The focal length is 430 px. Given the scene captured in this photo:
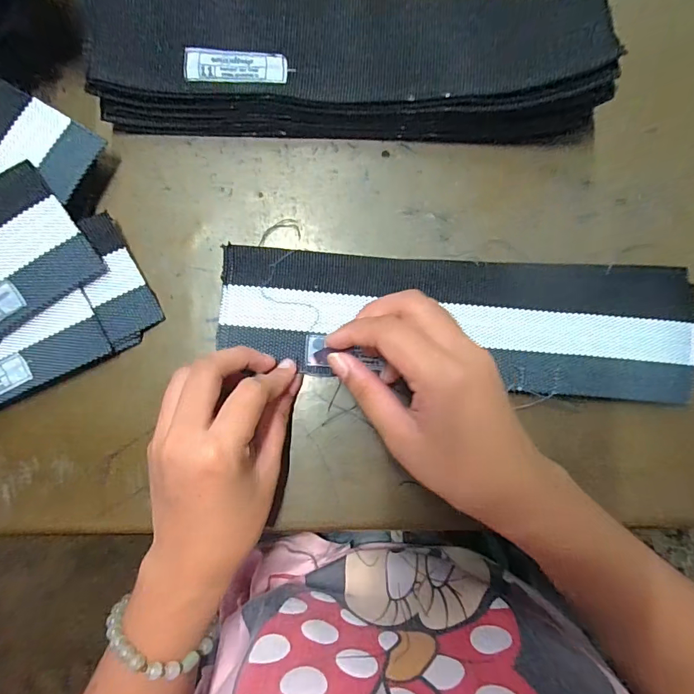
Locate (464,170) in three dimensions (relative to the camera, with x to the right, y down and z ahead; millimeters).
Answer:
(75, -114, 285)

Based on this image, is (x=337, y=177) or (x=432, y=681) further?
(x=337, y=177)

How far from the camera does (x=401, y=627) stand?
257 millimetres

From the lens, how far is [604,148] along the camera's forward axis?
0.290 meters

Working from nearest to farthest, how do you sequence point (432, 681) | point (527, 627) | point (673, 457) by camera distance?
point (432, 681) < point (527, 627) < point (673, 457)

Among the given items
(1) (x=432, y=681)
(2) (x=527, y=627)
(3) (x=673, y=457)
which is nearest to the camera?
(1) (x=432, y=681)

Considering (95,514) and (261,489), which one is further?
(95,514)

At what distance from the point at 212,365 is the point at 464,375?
0.126m

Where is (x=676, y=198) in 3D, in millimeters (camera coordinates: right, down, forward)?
(212, -95, 290)

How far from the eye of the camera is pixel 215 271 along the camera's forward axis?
0.902 feet

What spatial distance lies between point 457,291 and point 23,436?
29.6 centimetres

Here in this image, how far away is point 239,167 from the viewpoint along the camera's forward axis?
0.281 metres

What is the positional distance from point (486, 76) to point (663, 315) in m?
0.183

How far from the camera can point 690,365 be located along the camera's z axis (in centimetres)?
27.1

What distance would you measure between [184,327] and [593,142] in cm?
29.0

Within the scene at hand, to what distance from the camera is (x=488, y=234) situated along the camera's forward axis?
0.283 m

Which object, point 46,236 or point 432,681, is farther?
point 46,236

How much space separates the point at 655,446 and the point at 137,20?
405 millimetres

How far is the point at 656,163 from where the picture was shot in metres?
0.292

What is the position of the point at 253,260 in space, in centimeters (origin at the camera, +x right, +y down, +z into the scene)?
(-6.0, -5.5, 27.1)

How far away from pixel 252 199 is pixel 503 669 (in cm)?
30.4

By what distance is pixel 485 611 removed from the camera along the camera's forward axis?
0.852 ft

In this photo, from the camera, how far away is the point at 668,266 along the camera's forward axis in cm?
28.0
